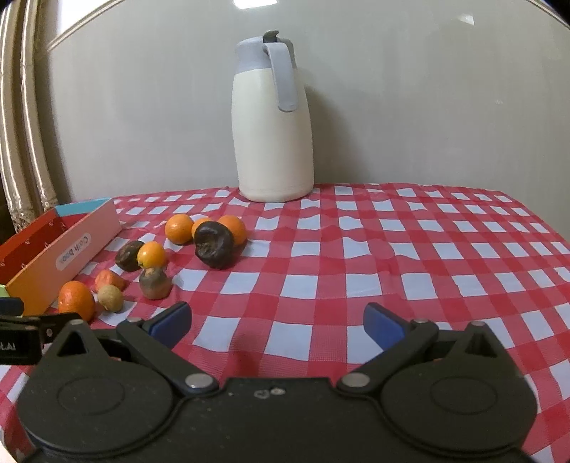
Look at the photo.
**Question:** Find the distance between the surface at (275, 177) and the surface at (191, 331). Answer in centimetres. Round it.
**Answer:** Roughly 27 cm

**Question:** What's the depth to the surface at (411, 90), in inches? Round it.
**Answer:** Roughly 15 in

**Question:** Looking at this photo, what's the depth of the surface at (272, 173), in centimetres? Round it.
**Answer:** Roughly 39 cm

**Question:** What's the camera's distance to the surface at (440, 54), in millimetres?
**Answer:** Roughly 339 mm

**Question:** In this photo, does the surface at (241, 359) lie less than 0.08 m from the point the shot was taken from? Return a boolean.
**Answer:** False

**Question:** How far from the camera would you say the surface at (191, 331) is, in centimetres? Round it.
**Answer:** Roughly 19 cm

